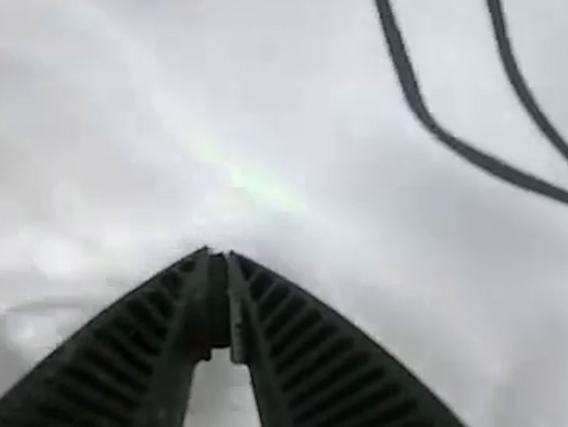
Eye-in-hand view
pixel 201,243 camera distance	136 mm
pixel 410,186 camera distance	146 mm
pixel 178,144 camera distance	133 mm
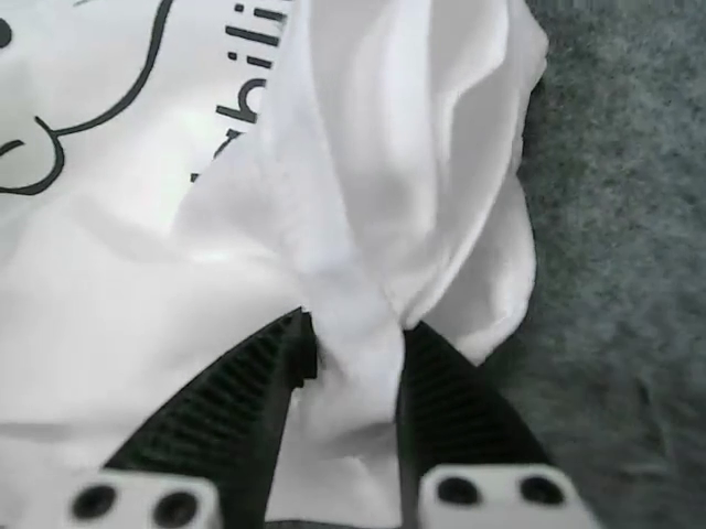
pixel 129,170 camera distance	151 mm
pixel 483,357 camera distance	129 mm
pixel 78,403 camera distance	151 mm
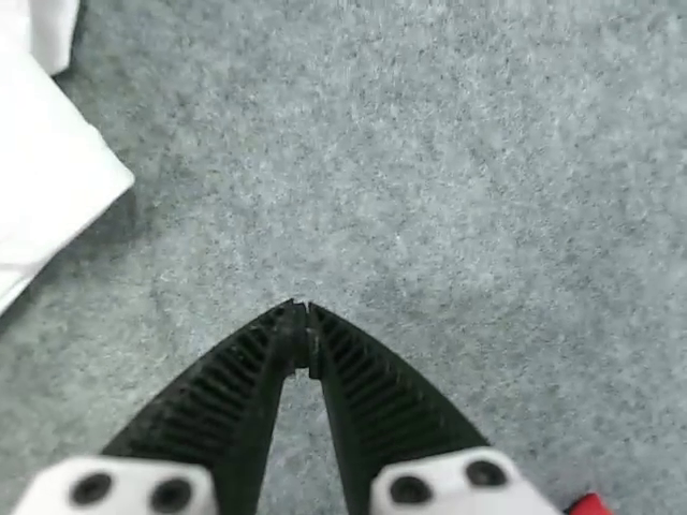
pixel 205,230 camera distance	158 mm
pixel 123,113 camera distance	150 mm
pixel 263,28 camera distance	151 mm
